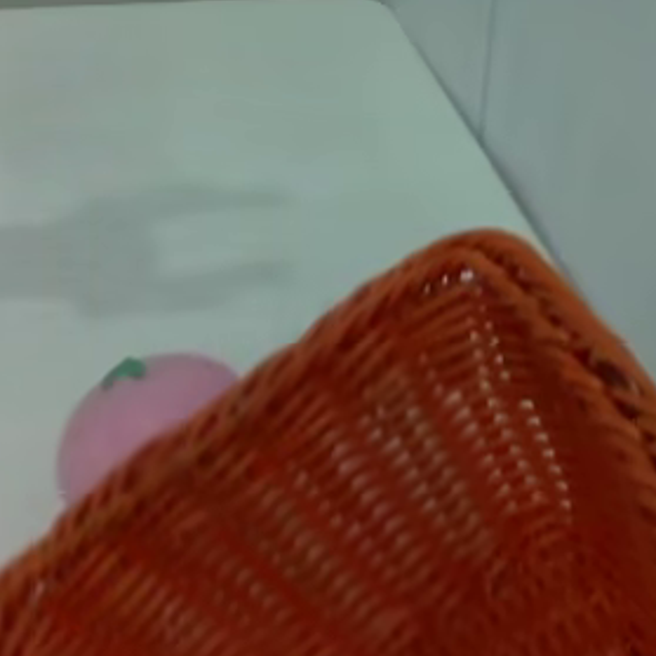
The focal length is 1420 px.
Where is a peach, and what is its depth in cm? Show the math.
Location: (121, 419)
Opposite edges: (56, 462), (202, 355)
Apparent size = sqrt((202 - 56)^2 + (462 - 355)^2) = 181 px
Actual size: about 5.9 cm
Distance = focal length * actual size / apparent size = 1420 * 5.9 / 181 = 46.3 cm
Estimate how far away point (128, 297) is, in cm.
61.2
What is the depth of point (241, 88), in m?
0.781
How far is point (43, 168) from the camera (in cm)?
69.3
